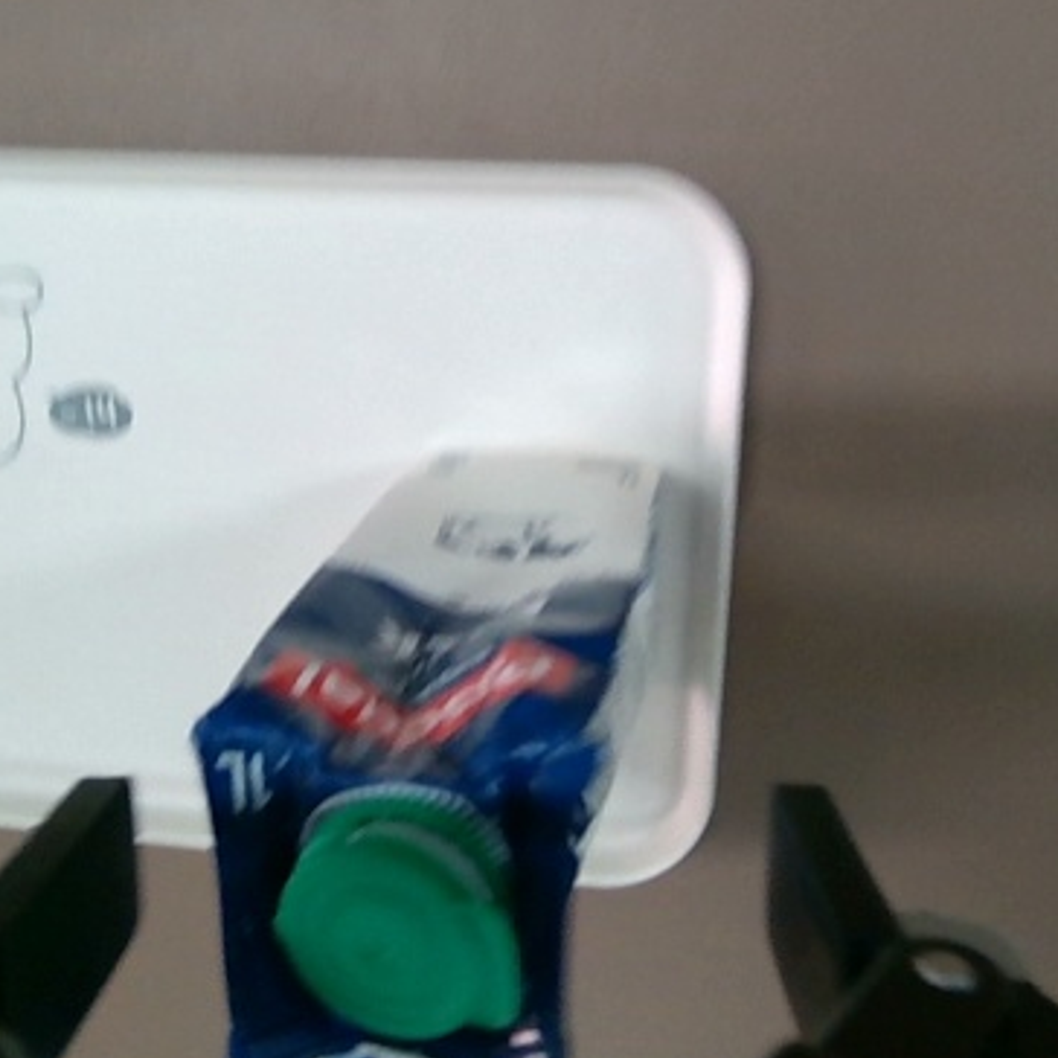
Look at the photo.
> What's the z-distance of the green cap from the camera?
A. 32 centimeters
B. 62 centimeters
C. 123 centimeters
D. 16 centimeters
D
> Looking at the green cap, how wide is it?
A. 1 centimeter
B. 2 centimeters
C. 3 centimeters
C
